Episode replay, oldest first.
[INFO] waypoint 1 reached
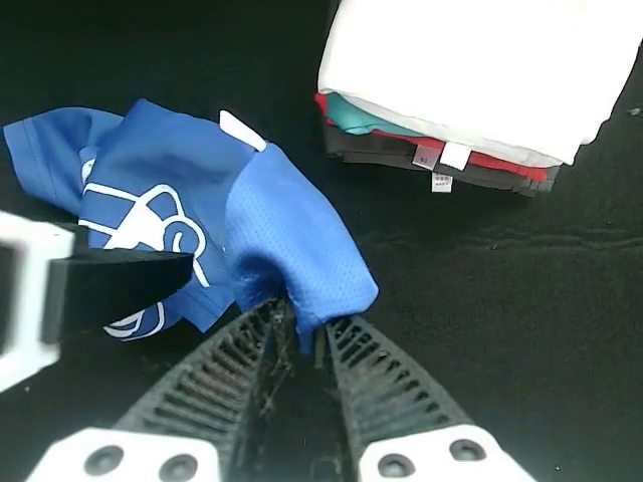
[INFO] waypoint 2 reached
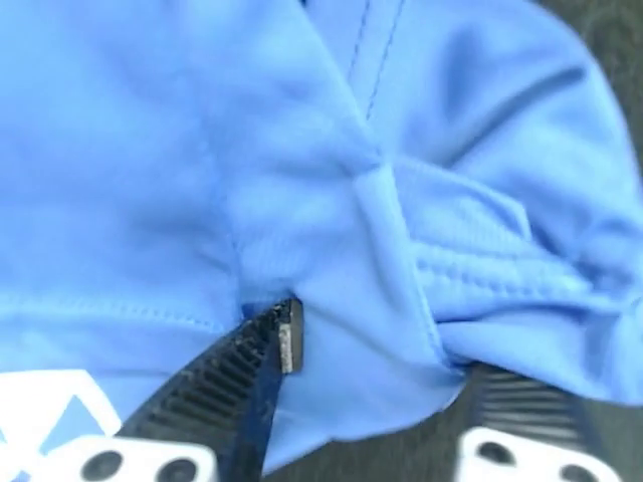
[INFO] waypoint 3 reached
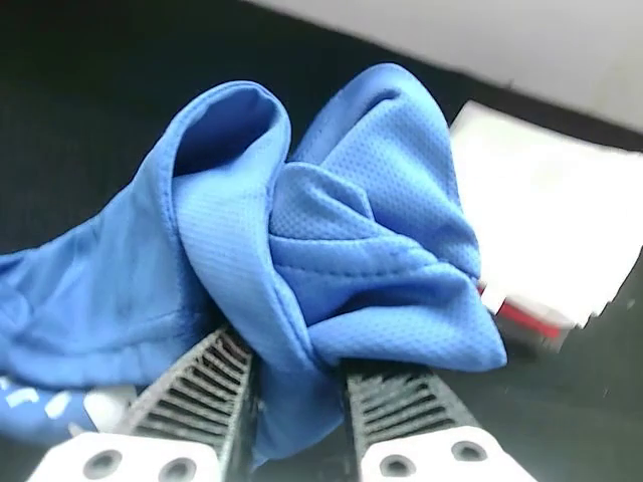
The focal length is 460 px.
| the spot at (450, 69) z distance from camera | 19.0 in |
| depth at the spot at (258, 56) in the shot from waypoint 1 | 13.1 in |
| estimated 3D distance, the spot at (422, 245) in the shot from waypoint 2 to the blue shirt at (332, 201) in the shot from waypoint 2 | 1.0 in |
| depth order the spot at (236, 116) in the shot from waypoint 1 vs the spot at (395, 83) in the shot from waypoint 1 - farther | the spot at (236, 116) in the shot from waypoint 1 |
